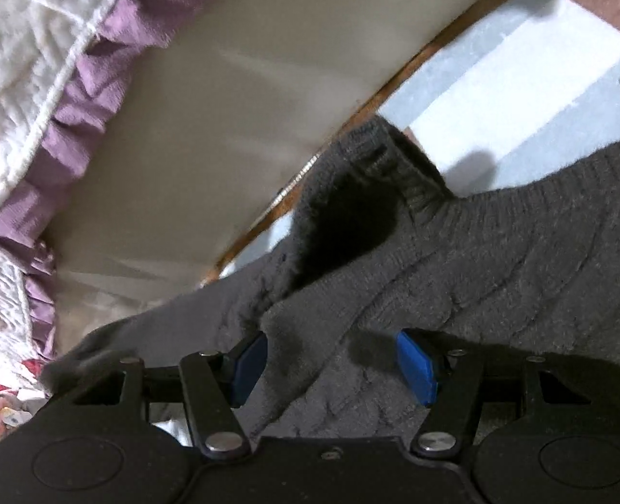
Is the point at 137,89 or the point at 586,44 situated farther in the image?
the point at 137,89

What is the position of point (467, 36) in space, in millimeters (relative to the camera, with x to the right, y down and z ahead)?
(100, -141, 187)

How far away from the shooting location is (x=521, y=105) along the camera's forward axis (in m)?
0.150

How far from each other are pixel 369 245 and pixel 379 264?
0.011 metres

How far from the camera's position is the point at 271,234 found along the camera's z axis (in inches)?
12.54

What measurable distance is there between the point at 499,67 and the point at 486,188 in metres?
0.077

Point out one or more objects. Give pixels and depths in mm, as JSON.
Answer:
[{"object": "patchwork mat", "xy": [503, 76], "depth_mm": 162}, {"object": "dark grey knitted sweater", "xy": [528, 259], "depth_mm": 118}]

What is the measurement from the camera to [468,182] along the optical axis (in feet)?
0.554

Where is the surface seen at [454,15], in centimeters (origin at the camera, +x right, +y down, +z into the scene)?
(9.2, -15.6, 18.5)

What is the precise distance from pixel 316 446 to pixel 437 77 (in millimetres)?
221

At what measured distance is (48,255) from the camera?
1.019ft

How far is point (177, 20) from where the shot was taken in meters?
0.160

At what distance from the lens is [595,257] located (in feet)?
0.337

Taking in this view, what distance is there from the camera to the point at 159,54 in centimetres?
18.8

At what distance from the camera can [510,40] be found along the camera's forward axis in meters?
0.161

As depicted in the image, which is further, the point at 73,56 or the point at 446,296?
the point at 73,56

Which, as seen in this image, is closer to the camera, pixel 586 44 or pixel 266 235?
pixel 586 44

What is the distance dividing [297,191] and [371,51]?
13.0 centimetres
